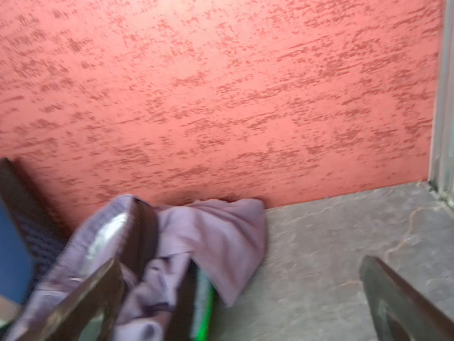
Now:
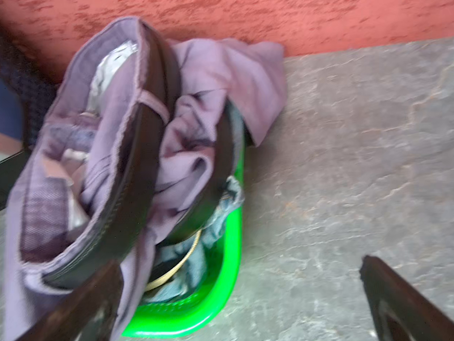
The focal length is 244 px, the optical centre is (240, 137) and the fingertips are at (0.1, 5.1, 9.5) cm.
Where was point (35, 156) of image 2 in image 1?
[15, 326]
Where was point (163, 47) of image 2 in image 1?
[146, 218]
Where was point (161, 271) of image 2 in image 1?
out of view
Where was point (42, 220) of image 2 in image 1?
out of view
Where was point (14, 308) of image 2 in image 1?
out of view
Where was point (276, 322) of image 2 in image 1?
out of view
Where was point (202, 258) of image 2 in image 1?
out of view
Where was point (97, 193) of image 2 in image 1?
out of view
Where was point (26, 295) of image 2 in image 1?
out of view
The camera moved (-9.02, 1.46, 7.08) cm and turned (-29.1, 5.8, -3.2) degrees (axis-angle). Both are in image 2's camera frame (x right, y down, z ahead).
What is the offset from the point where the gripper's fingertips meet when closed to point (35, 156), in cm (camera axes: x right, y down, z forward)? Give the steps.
Same point in image 1: (15, 326)
Lens distortion: small, but non-square pixels can throw off triangulation
Depth by eye ≈ 23.9 cm
Right of the camera = (x - centre x) × depth / focal length = (35 - 240) × 23.9 / 244 = -20.1 cm
Down from the camera = (y - centre y) × depth / focal length = (156 - 137) × 23.9 / 244 = 1.9 cm
From the fingertips = (right, down, depth) - fingertips = (-20.1, 1.9, 23.9) - (0.1, 5.1, 9.5) = (-20.2, -3.2, 14.4) cm
If I closed now, would that point be between the fingertips? no
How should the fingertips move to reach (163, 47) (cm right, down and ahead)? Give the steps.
Same point in image 1: (146, 218)
Lens distortion: small
With the camera's turn undone = (146, 218) rotated by (29.1, -5.8, 3.2) degrees = (118, 85)
Shift in x = 118 - 163 = -45 px
Pixels from centre = 118 - 240 = -122 px
Depth = (focal length × move right - pixels from centre × move ahead) / shift = (244 × (-9.02) - (-122) × 7.08) / (-45) = (-2200.88 - (-863.76)) / (-45) = -1337.12 / (-45) = 29.7 cm
Right of the camera ≈ -9.4 cm
Down from the camera ≈ -10.2 cm
From the fingertips = (right, down, depth) - fingertips = (-9.4, -10.2, 29.7) - (0.1, 5.1, 9.5) = (-9.5, -15.3, 20.2) cm
If I closed now, would that point be between the fingertips? no
